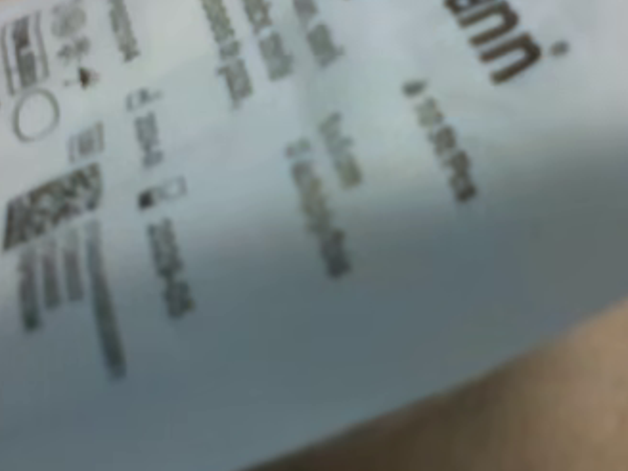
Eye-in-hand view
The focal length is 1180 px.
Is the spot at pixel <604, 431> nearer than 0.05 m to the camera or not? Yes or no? no
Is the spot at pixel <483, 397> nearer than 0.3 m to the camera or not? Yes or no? yes
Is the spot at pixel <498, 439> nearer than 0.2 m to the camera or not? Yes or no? yes
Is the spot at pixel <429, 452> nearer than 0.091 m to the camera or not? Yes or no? no
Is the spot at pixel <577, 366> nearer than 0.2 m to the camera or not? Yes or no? yes
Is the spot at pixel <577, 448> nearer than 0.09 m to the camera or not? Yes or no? no
